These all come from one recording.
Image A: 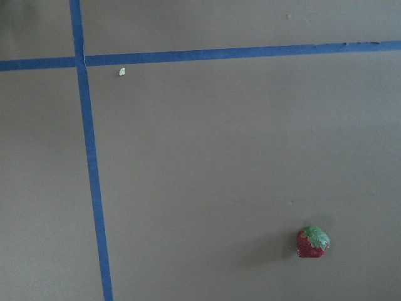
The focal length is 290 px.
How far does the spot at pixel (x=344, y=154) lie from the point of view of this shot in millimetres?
312 mm
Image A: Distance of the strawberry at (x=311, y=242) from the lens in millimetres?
296 mm
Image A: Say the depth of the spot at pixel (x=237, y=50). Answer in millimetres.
289 mm
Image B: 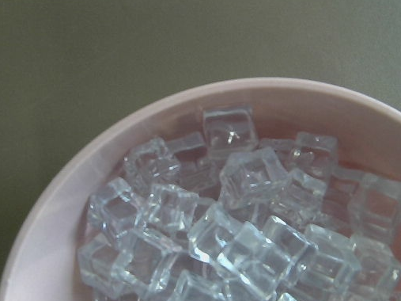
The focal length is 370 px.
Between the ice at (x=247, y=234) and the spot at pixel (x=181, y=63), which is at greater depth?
the spot at pixel (x=181, y=63)
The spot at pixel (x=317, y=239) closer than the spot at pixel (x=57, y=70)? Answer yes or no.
yes
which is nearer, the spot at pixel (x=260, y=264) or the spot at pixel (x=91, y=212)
the spot at pixel (x=260, y=264)
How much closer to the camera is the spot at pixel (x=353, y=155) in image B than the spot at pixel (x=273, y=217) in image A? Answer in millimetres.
135 mm
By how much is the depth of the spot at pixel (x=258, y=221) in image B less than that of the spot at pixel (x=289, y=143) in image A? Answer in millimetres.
129 mm
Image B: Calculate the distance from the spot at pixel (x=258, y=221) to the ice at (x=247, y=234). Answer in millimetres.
25 mm
